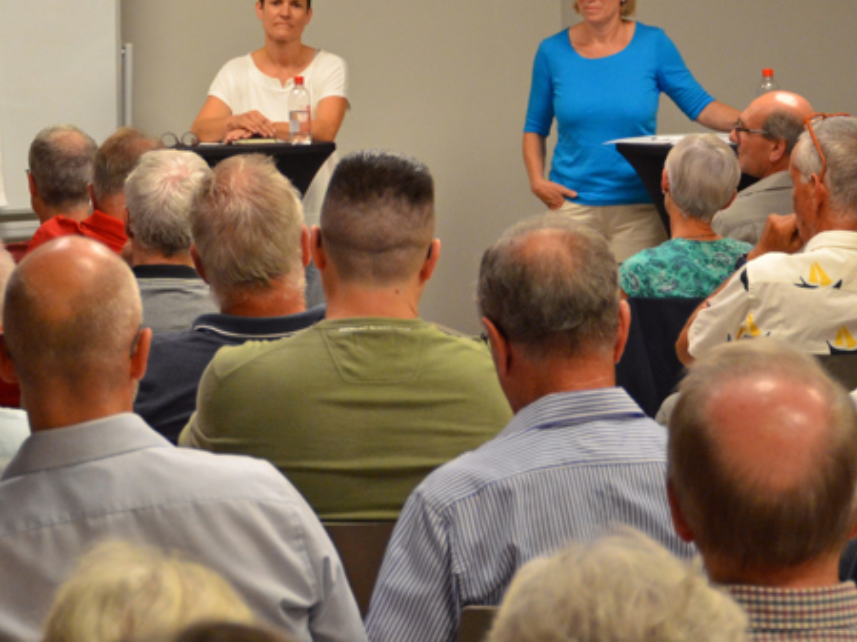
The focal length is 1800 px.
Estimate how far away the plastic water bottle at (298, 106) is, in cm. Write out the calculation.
Endpoints: (299, 75), (300, 144)
Real size ≈ 25.5 cm
Size in pixels = √((300 - 299)² + (144 - 75)²) = 69 px
Distance from the camera = focal length · real size / size in pixels = 1800 · 25.5 / 69 = 665.2 cm
